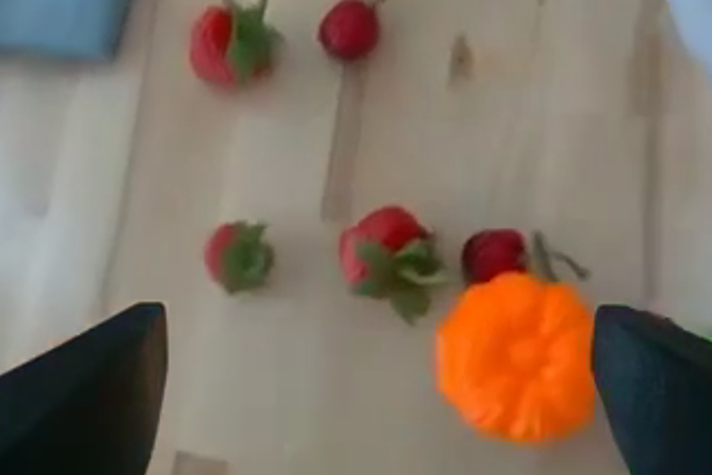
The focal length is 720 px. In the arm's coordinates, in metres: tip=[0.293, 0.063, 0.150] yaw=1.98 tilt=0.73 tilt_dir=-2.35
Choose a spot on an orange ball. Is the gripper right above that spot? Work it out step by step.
Orange ball: pixel (515, 354)
Spot straight below the gripper: (477, 386)
Offset right in the image ≈ 0.013 m
Offset up in the image ≈ 0.009 m
Image right, in the arm's axes = (cos(yaw), sin(yaw)) = (cos(1.98), sin(1.98)) = (-0.398, 0.917)
Image up, in the arm's axes = (-sin(yaw), cos(yaw)) = (-0.917, -0.398)
Move = offset right × image right + offset up × image up = 0.013 × (-0.398, 0.917) + 0.009 × (-0.917, -0.398) = (-0.013, 0.008) m
New position = tip + move = (0.293, 0.063) + (-0.013, 0.008) = (0.280, 0.071) m
Distance to move = √((-0.013)² + 0.008²) = 0.015 m
Lined up (within 0.02 m)? 0.015 < 0.02, so yes
